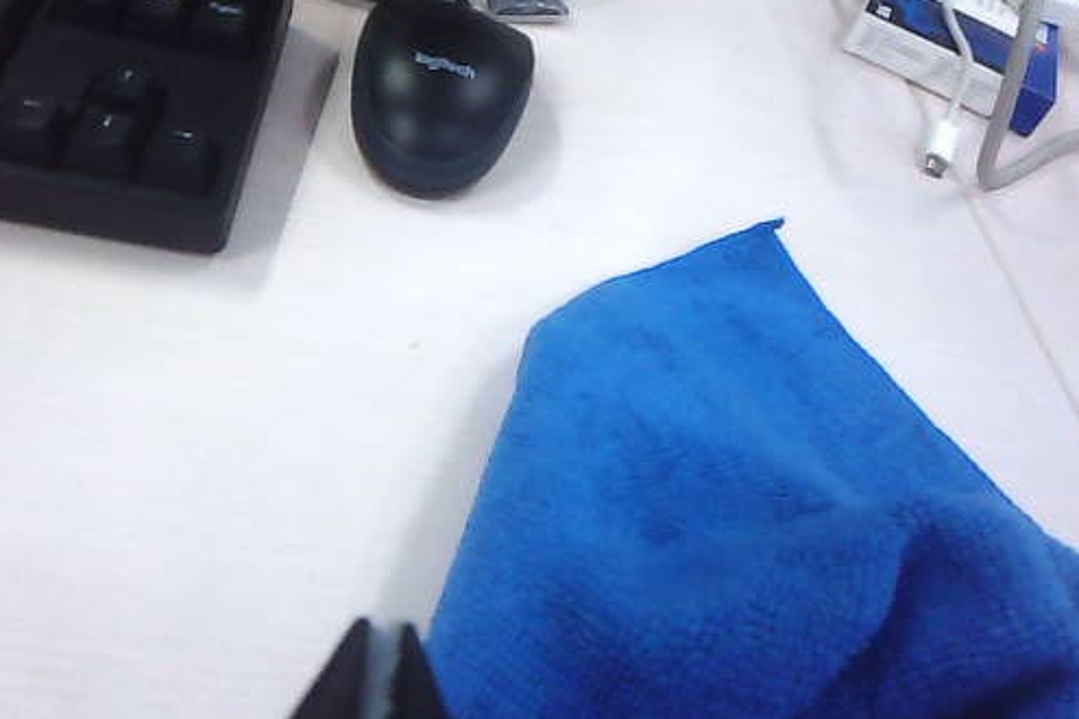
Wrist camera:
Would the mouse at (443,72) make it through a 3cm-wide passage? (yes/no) no
